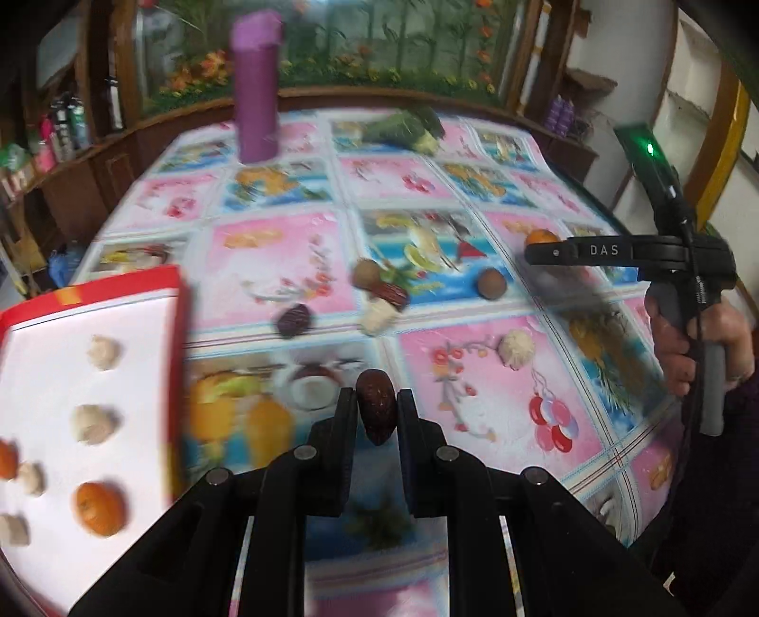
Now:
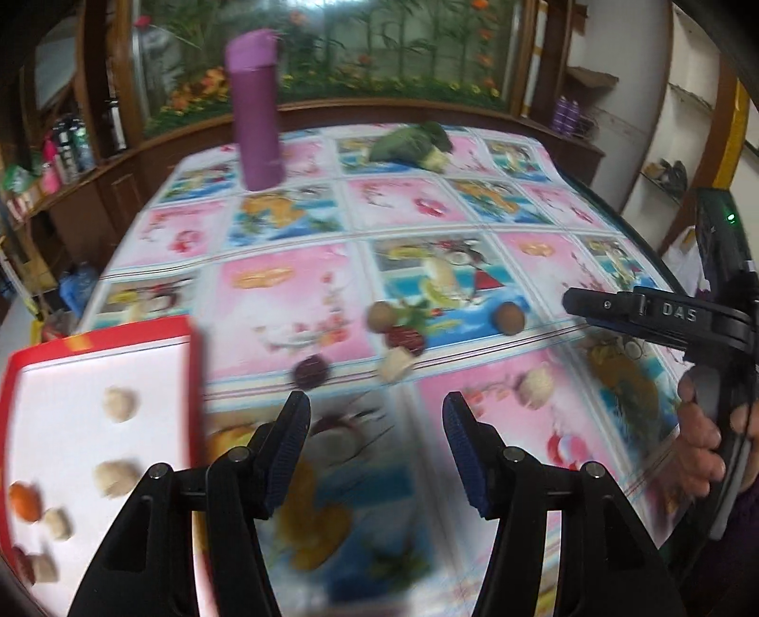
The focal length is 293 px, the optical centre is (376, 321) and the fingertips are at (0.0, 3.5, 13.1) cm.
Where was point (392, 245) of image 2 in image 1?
[379, 215]
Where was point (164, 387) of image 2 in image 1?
[149, 336]
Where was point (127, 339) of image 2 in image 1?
[117, 291]
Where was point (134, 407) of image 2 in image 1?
[118, 355]
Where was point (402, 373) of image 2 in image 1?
[384, 327]
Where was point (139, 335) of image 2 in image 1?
[128, 287]
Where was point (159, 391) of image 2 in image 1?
[144, 339]
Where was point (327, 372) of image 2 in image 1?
[310, 322]
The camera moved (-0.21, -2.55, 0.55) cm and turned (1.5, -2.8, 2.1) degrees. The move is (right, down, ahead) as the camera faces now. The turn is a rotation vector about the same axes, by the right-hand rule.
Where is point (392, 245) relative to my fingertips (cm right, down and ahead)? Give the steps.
Same point in image 1: (379, 215)
Lens distortion: too large to triangulate
Depth ≈ 27.3 cm
Right of the camera = (x - centre x) · depth / focal length = (392 - 376) · 27.3 / 293 = 1.5 cm
Down from the camera = (y - centre y) · depth / focal length = (245 - 321) · 27.3 / 293 = -7.1 cm
From the fingertips = (right, down, depth) - fingertips = (1.5, -7.1, 27.3) - (0.0, 3.5, 13.1) = (1.5, -10.6, 14.2) cm
Between the fingers? no
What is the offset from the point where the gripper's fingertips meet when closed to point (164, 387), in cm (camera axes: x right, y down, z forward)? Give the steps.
Same point in image 1: (149, 336)
Lens distortion: too large to triangulate
Depth ≈ 16.1 cm
Right of the camera ≈ -14.8 cm
Down from the camera ≈ 4.6 cm
From the fingertips = (right, down, depth) - fingertips = (-14.8, 4.6, 16.1) - (0.0, 3.5, 13.1) = (-14.8, 1.1, 3.0) cm
Between the fingers? no
